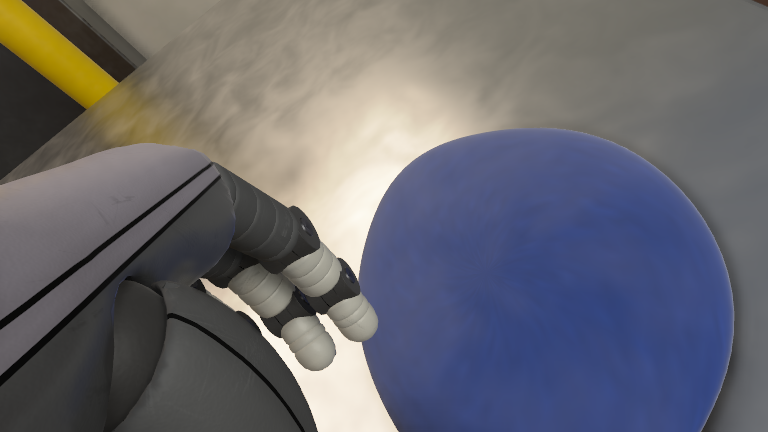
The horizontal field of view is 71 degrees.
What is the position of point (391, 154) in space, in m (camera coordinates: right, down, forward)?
(0.006, -0.050, 0.439)

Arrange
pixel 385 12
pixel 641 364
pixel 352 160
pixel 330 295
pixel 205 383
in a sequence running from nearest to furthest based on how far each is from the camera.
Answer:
1. pixel 205 383
2. pixel 330 295
3. pixel 641 364
4. pixel 352 160
5. pixel 385 12

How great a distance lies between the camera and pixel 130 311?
0.07m

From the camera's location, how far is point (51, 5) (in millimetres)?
1456

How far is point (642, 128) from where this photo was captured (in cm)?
33.0

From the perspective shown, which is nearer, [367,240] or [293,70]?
[367,240]

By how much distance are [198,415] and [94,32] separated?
1747mm

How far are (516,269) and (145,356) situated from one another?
24.2 cm

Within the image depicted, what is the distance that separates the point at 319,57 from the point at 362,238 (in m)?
0.28

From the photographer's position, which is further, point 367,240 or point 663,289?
point 367,240

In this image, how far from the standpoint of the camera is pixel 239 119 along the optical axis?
612mm

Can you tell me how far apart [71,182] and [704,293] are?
0.810ft

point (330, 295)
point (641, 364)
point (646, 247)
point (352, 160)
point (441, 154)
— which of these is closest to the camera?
point (330, 295)

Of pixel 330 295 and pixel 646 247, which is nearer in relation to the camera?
pixel 330 295

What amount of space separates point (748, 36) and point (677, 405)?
0.777 ft

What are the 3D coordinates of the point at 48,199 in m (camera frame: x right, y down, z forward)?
(-0.045, -0.002, 0.073)

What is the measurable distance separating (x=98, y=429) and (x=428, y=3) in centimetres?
53.9

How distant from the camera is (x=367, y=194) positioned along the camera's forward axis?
0.43 metres

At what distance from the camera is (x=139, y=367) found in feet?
0.23

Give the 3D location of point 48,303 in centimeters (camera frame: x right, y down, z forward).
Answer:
(-3.6, 0.9, 5.8)

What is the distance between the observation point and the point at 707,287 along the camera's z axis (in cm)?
23.8

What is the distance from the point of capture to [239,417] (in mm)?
75

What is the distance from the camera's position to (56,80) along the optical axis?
1225mm
